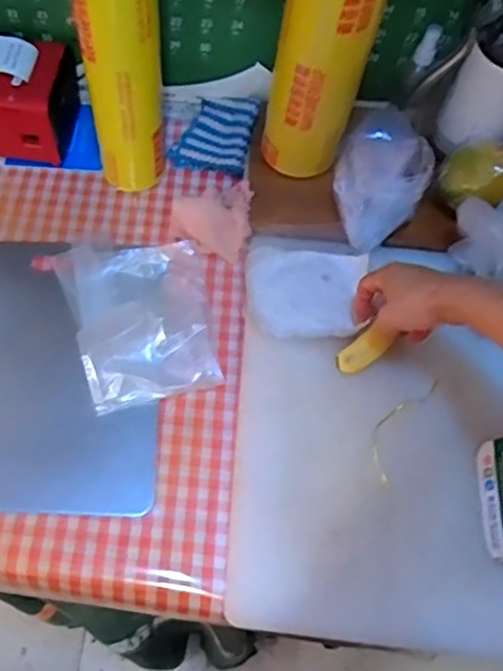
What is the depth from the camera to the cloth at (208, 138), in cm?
85.6
